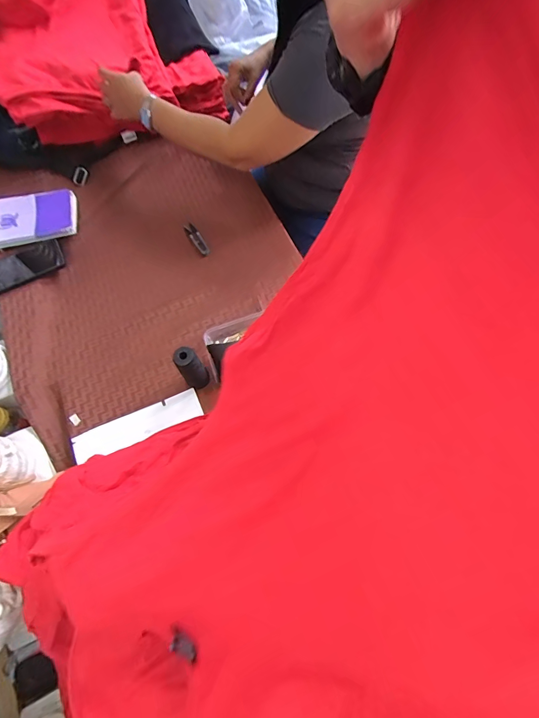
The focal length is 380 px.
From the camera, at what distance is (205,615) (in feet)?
1.37

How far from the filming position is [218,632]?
41.5 cm

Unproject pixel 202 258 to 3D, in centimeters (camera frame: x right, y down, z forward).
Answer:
(-14.3, -21.3, 80.1)

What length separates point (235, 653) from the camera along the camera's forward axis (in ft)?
1.34

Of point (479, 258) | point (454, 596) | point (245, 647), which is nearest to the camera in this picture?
point (479, 258)

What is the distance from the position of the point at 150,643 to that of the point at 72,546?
6.52 inches

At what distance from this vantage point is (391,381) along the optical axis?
35.8 cm

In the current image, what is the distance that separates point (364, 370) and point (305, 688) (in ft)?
1.13

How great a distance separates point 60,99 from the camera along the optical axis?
81.2 centimetres

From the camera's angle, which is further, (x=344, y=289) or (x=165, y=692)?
(x=165, y=692)

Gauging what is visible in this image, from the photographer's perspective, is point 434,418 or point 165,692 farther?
point 165,692

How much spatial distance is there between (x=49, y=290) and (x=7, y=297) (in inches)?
3.00

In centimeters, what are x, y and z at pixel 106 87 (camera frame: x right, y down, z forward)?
(-33.8, -56.4, 79.1)

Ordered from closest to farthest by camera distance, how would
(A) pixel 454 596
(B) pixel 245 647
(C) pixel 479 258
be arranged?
(C) pixel 479 258 < (A) pixel 454 596 < (B) pixel 245 647

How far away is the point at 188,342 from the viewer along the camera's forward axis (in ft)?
2.44

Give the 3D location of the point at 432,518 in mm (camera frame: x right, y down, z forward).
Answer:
(147, 143, 333)

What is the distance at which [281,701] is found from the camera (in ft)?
1.29

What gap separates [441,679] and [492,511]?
16.5cm

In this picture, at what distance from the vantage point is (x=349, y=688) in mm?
380

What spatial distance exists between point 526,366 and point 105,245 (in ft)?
2.67

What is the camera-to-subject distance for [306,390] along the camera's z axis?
0.39m

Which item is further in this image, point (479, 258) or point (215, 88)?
point (215, 88)

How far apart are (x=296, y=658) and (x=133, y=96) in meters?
1.04
